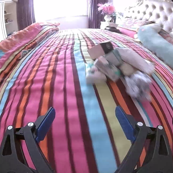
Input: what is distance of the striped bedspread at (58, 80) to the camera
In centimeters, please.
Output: about 21.7 cm
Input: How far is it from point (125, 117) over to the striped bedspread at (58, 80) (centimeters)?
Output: about 19.0 cm
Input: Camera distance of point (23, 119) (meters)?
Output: about 0.130 m
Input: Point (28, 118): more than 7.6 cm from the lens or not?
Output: yes
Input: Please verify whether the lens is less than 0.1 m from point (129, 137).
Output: yes
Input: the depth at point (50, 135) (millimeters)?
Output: about 118 mm
